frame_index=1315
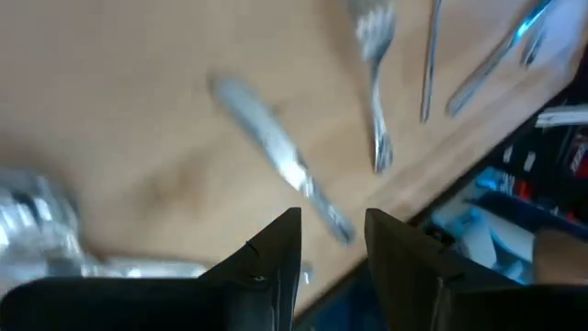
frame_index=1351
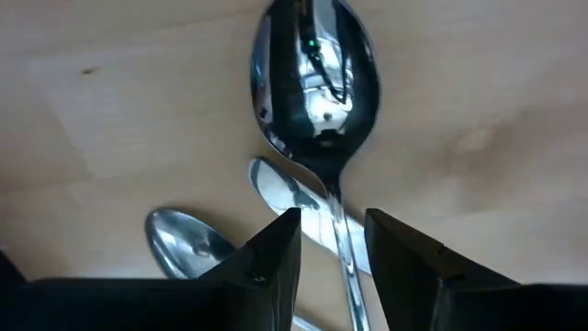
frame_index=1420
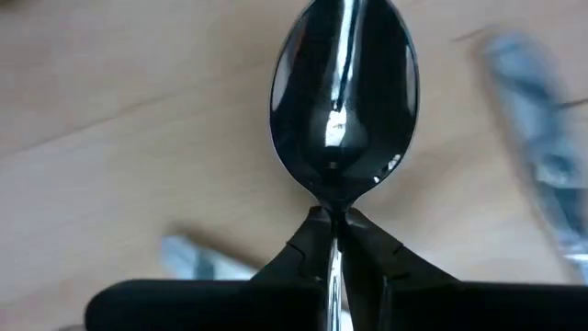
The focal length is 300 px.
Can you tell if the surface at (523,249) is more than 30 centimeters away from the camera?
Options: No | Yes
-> No
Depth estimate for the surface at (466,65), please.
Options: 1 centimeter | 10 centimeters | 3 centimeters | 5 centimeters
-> 10 centimeters
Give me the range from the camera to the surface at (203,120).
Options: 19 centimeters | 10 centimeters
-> 10 centimeters
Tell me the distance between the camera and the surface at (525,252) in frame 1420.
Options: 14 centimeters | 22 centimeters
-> 14 centimeters
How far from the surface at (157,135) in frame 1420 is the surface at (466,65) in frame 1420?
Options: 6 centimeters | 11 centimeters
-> 11 centimeters
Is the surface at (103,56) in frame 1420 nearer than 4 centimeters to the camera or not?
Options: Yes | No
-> No
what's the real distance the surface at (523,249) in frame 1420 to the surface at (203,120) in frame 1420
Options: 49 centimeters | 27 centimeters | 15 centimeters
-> 15 centimeters
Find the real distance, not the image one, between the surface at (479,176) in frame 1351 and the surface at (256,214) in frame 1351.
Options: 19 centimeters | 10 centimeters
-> 10 centimeters
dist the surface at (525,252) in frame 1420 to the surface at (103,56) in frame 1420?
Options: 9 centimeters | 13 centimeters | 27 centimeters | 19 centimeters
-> 19 centimeters
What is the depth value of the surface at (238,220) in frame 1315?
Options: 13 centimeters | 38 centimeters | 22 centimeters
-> 22 centimeters
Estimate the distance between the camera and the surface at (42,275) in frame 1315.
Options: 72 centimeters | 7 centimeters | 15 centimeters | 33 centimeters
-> 15 centimeters
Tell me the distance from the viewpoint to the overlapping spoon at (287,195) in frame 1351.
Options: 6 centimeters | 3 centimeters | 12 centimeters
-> 12 centimeters
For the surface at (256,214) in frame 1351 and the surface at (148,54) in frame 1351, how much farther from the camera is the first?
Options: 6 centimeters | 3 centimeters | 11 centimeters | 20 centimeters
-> 3 centimeters
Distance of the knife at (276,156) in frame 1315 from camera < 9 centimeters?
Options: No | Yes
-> No
